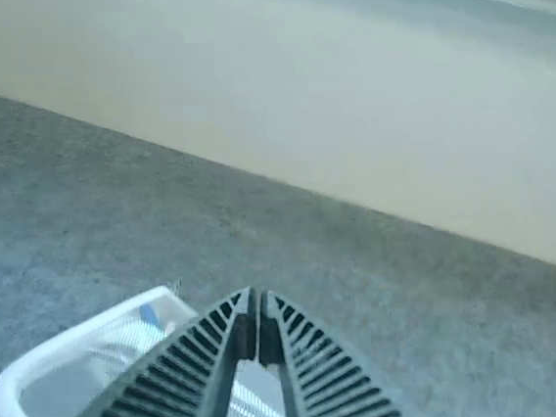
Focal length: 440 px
**In this picture, how far from the camera is the pale wall seen at x=355, y=97?
(A) 31.5 centimetres
(B) 46.5 centimetres**
(B) 46.5 centimetres

**I need to know which of the spot at x=250, y=369 and the spot at x=10, y=237 is farther from the camera.
(A) the spot at x=10, y=237
(B) the spot at x=250, y=369**
(A) the spot at x=10, y=237

**Work out how far the spot at x=273, y=238 is from the camera's viewpoint.
(A) 24.5 centimetres
(B) 14.2 centimetres
(C) 42.0 centimetres**
(C) 42.0 centimetres

**What's nearer the camera in this picture, the spot at x=166, y=117 or the spot at x=398, y=377?
(A) the spot at x=166, y=117
(B) the spot at x=398, y=377**
(B) the spot at x=398, y=377

**What's the camera's distance to the spot at x=385, y=115?
(A) 32.9 centimetres
(B) 46.4 centimetres
(C) 23.4 centimetres**
(B) 46.4 centimetres

